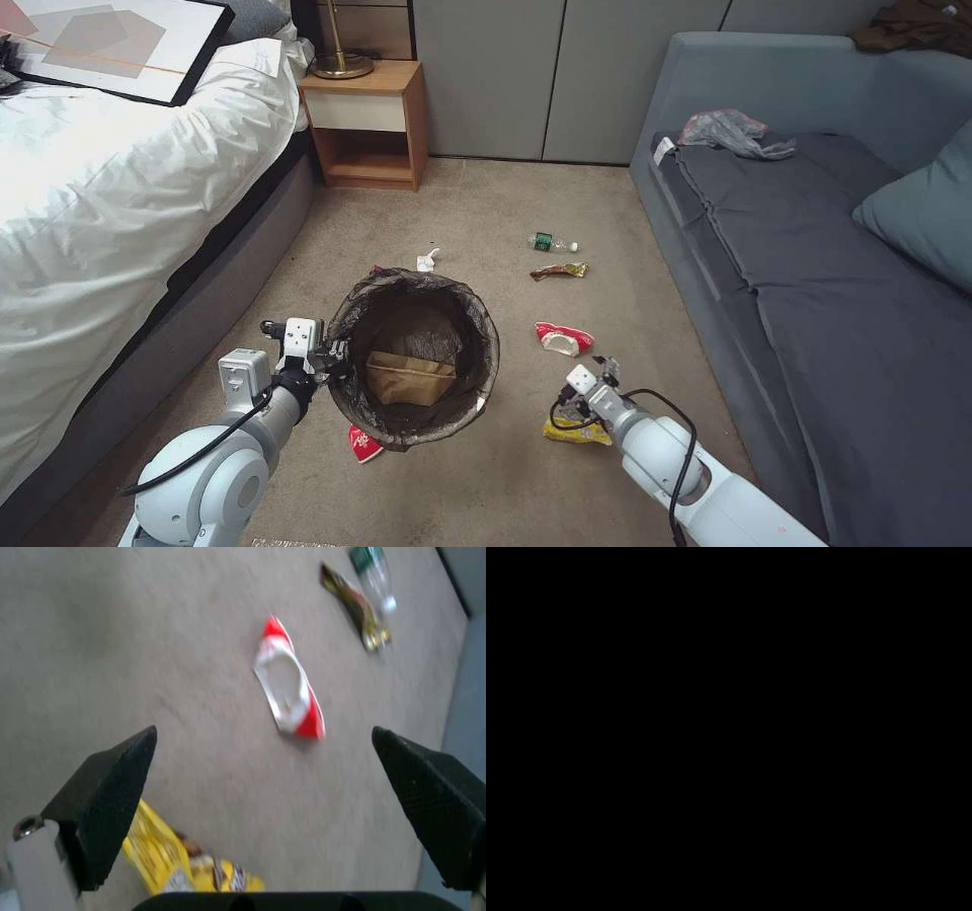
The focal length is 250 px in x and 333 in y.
In this photo, of the crumpled yellow wrapper at <176, 855> and the point at <233, 753>, the more distant one is the point at <233, 753>.
The photo places the point at <43, 776> at a depth of 22.4 cm.
Looking through the camera, the point at <100, 642> is about 27.0 cm away.
Relative to the camera, the point at <425, 590> is deeper than the point at <259, 654> by 40.7 cm.
Looking through the camera, the point at <22, 613> is about 24.0 cm away.
The point at <418, 618> appears at a camera distance of 71.1 cm.
